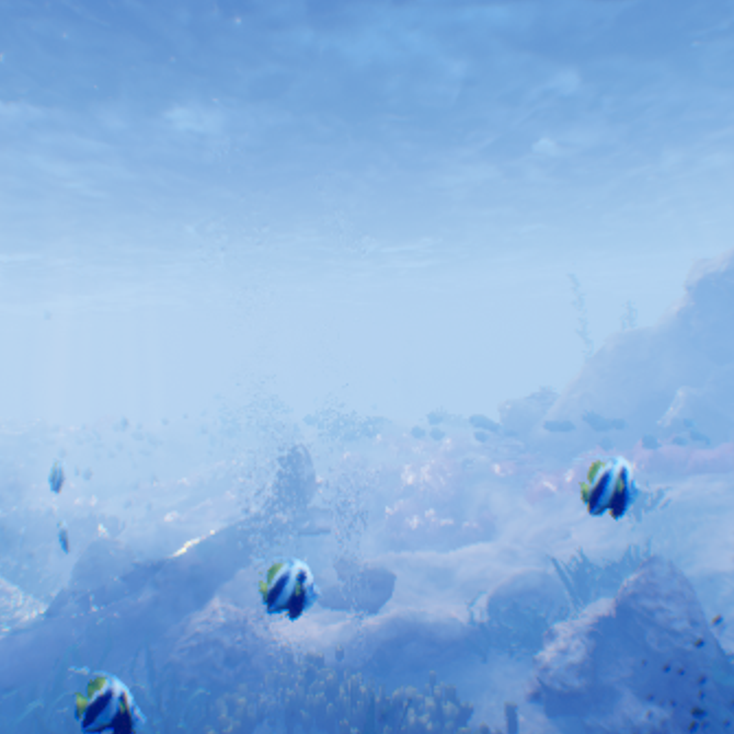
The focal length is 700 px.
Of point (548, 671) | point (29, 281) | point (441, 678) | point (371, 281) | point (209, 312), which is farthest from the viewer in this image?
point (209, 312)

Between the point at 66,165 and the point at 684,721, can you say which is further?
the point at 66,165

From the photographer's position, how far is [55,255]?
37707 millimetres

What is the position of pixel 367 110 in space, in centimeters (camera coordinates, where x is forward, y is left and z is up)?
(1969, 3, 724)

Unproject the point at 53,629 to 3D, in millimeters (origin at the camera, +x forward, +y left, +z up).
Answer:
(12234, 5519, -4608)

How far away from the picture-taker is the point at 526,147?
2424 centimetres

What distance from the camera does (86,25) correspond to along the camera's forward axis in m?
13.9

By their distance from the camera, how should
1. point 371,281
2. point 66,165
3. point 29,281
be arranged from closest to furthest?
point 66,165
point 29,281
point 371,281

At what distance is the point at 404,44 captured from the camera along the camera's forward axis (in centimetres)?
1582

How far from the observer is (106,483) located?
36866mm

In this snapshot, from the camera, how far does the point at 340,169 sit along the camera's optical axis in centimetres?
2531

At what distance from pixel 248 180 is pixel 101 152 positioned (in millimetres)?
5784

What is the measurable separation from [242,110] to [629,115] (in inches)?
464

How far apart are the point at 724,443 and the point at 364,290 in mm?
46505

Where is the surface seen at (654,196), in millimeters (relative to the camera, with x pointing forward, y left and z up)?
(33190, -13432, 8055)

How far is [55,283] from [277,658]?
4217 centimetres

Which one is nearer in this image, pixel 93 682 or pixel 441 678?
pixel 93 682

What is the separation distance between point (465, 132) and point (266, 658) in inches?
654

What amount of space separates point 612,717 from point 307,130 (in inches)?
673

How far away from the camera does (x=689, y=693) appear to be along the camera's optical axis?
10.5 m

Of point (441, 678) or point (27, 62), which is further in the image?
point (27, 62)

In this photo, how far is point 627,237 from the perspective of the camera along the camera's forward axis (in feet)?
147

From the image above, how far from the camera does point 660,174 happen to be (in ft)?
95.7
